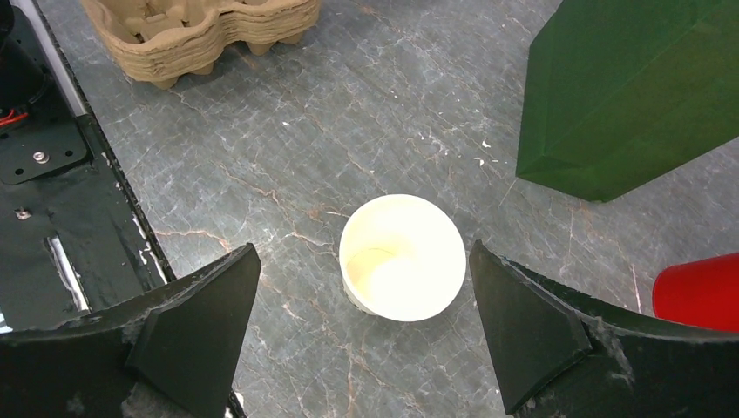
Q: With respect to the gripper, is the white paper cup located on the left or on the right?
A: right
